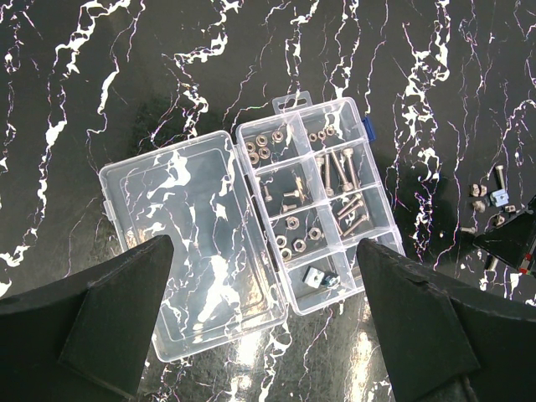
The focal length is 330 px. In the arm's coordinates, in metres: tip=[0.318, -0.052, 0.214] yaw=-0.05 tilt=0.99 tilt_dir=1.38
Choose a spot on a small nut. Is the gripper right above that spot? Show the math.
Small nut: pixel (261, 140)
Spot straight below the gripper: (226, 241)
Error right in the picture ≈ 0.035 m
Error up in the picture ≈ 0.112 m
Picture right, in the arm's axes = (cos(yaw), sin(yaw)) = (cos(-0.05), sin(-0.05)) = (0.999, -0.050)
Picture up, in the arm's axes = (-sin(yaw), cos(yaw)) = (0.050, 0.999)
Move = error right · picture right + error up · picture up = 0.035 · (0.999, -0.050) + 0.112 · (0.050, 0.999) = (0.041, 0.110) m
Goal = tip + move = (0.318, -0.052) + (0.041, 0.110) = (0.359, 0.058) m
Distance to move = √(0.041² + 0.110²) = 0.117 m
Lined up (within 0.02 m)? 0.117 ≥ 0.02, so no
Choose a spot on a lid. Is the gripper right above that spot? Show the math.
Lid: pixel (182, 190)
Spot straight below the gripper: (226, 241)
Error right in the picture ≈ -0.047 m
Error up in the picture ≈ 0.053 m
Picture right, in the arm's axes = (cos(yaw), sin(yaw)) = (cos(-0.05), sin(-0.05)) = (0.999, -0.050)
Picture up, in the arm's axes = (-sin(yaw), cos(yaw)) = (0.050, 0.999)
Move = error right · picture right + error up · picture up = -0.047 · (0.999, -0.050) + 0.053 · (0.050, 0.999) = (-0.044, 0.055) m
Goal = tip + move = (0.318, -0.052) + (-0.044, 0.055) = (0.274, 0.003) m
Distance to move = √((-0.044)² + 0.055²) = 0.070 m
Lined up (within 0.02 m)? 0.070 ≥ 0.02, so no
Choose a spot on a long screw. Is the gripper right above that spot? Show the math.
Long screw: pixel (347, 186)
Spot straight below the gripper: (226, 241)
Error right in the picture ≈ 0.133 m
Error up in the picture ≈ 0.064 m
Picture right, in the arm's axes = (cos(yaw), sin(yaw)) = (cos(-0.05), sin(-0.05)) = (0.999, -0.050)
Picture up, in the arm's axes = (-sin(yaw), cos(yaw)) = (0.050, 0.999)
Move = error right · picture right + error up · picture up = 0.133 · (0.999, -0.050) + 0.064 · (0.050, 0.999) = (0.136, 0.057) m
Goal = tip + move = (0.318, -0.052) + (0.136, 0.057) = (0.454, 0.005) m
Distance to move = √(0.136² + 0.057²) = 0.147 m
Lined up (within 0.02 m)? 0.147 ≥ 0.02, so no
